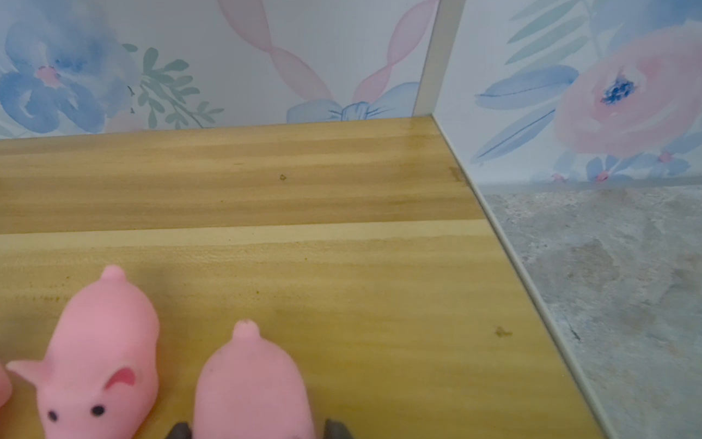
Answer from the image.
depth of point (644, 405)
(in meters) 0.303 m.
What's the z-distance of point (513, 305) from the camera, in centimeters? 14.2 cm.
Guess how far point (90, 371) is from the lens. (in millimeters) 81 mm.
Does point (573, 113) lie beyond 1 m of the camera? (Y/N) N.
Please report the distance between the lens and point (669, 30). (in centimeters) 40.7 cm.
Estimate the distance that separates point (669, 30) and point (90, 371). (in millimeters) 506 mm.
